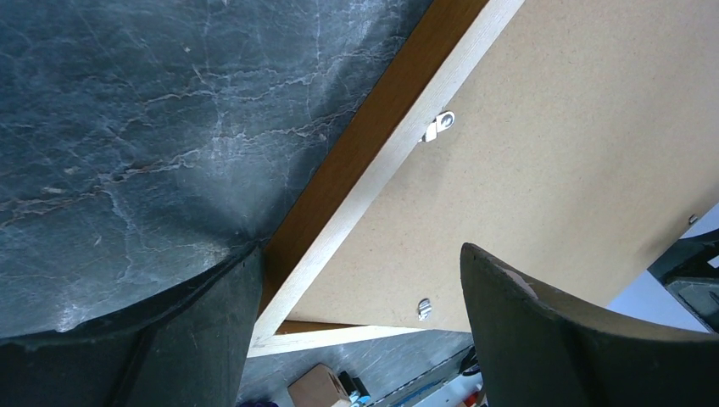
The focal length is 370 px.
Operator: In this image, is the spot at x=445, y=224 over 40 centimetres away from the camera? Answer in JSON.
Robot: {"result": false}
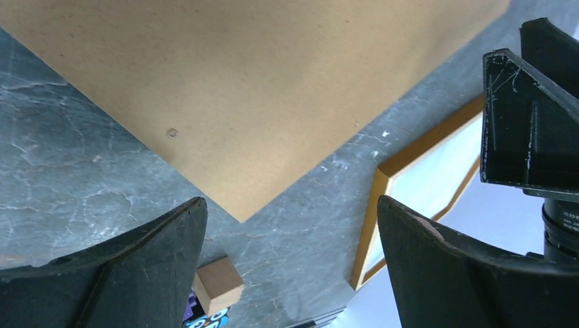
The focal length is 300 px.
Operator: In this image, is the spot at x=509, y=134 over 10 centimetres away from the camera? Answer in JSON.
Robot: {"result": true}
